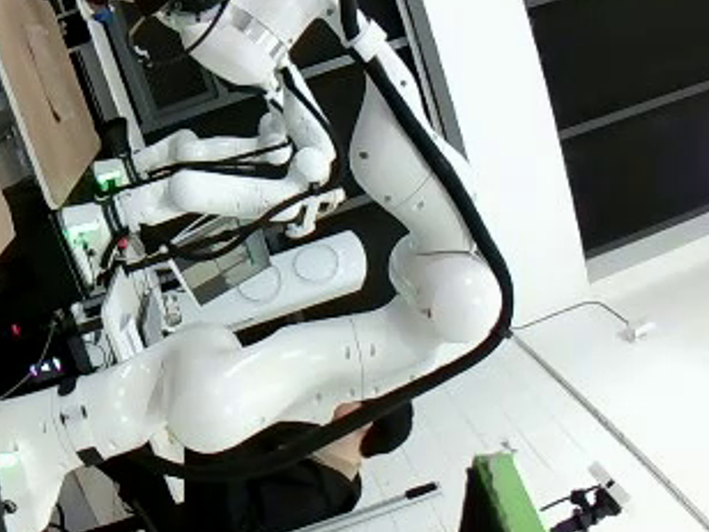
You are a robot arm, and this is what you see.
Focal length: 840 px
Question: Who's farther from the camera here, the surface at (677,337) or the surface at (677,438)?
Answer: the surface at (677,337)

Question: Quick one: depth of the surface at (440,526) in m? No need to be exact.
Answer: 3.9 m

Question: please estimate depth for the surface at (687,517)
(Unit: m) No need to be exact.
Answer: 3.4 m

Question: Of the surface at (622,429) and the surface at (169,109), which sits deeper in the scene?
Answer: the surface at (169,109)

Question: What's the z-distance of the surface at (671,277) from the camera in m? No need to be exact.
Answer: 5.4 m

